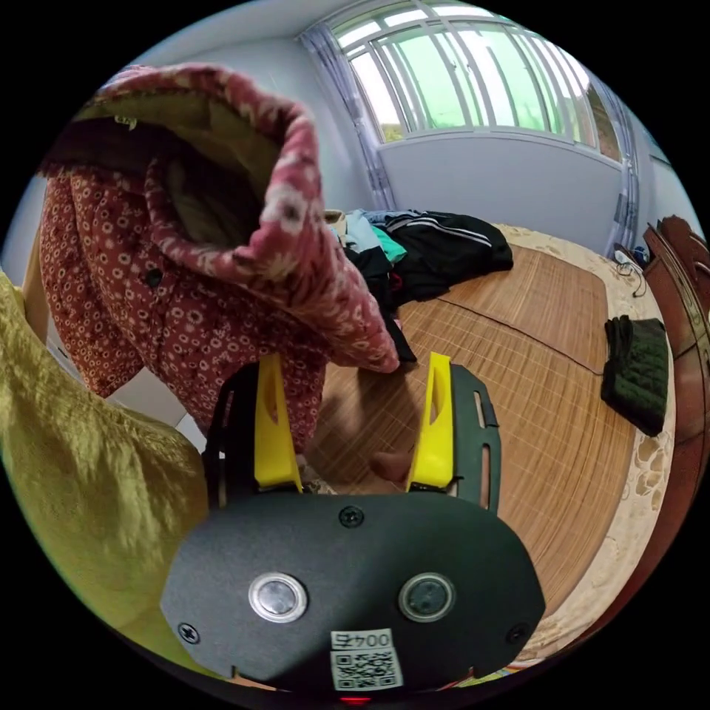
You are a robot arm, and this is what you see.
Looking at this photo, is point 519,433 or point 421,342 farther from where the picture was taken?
point 421,342
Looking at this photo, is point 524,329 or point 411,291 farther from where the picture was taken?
point 411,291
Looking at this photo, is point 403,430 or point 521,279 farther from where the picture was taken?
point 521,279
